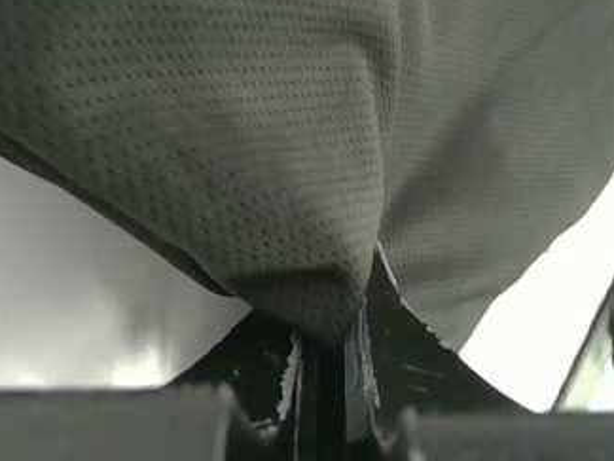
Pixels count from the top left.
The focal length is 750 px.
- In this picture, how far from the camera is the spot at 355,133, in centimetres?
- Close to 12.3 cm.
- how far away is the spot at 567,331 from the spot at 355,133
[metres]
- roughly 0.398 m
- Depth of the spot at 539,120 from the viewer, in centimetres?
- It's about 23.7 cm away.
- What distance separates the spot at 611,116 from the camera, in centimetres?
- The camera is 28.7 cm from the spot at 611,116.
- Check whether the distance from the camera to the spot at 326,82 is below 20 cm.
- yes
